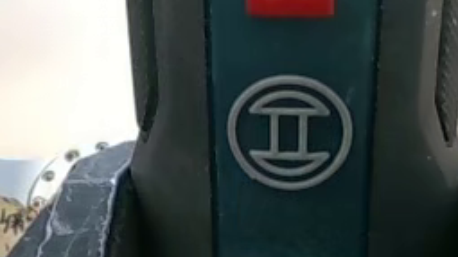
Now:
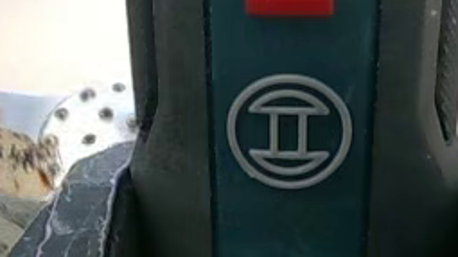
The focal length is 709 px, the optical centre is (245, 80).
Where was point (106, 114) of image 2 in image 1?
hidden
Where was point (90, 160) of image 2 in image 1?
on the gripper
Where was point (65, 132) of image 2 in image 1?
hidden
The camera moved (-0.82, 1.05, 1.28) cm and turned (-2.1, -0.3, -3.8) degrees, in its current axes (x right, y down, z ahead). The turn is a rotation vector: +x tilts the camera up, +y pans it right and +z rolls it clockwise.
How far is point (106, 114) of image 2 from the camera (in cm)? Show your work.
Same point in image 1: hidden, so can't triangulate
Depth: about 26.0 cm
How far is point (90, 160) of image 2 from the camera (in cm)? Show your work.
Same point in image 1: it moves with the camera, so can't triangulate
Depth: about 8.1 cm
